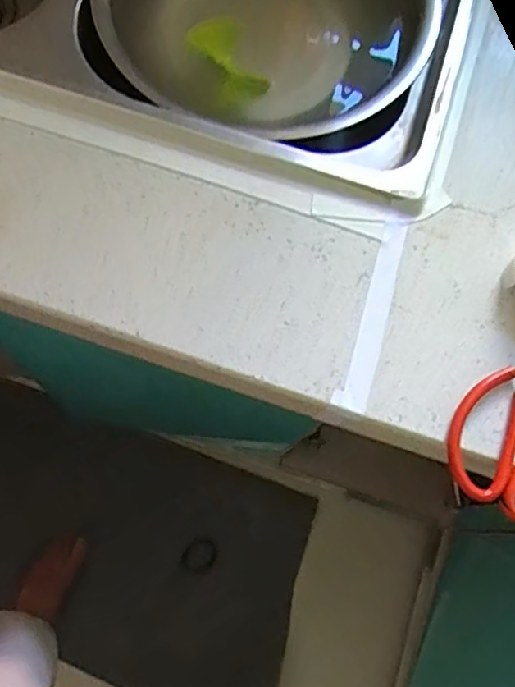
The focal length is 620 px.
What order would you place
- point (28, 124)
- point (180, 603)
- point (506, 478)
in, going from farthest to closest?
point (180, 603) > point (28, 124) > point (506, 478)

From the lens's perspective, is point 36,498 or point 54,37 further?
point 36,498

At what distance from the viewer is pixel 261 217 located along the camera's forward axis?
19.33 inches

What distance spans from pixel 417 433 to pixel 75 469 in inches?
36.23

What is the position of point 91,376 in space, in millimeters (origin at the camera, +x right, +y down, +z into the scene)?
(-334, 66, 1231)

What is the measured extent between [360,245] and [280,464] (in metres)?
0.714

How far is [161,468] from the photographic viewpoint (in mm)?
1228

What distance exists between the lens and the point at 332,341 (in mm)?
468

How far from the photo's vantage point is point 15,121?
0.501 m

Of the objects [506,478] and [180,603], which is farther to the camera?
[180,603]

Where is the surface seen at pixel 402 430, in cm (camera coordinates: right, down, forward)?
(10.5, 6.4, 45.9)

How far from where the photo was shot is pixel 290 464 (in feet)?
3.735

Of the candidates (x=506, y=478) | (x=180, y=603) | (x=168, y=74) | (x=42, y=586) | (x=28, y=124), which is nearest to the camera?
(x=506, y=478)

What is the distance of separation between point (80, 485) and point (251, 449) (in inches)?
13.84

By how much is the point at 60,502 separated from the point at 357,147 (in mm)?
946

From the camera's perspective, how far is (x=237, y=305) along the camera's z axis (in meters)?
0.471

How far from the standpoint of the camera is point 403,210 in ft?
1.642

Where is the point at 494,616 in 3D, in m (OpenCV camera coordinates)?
(0.433, 0.503, 1.161)

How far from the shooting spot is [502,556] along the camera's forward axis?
1189 millimetres

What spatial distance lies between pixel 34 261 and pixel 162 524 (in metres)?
0.843

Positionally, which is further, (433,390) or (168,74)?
(168,74)

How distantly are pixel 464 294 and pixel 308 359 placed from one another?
133mm

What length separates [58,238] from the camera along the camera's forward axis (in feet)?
1.560
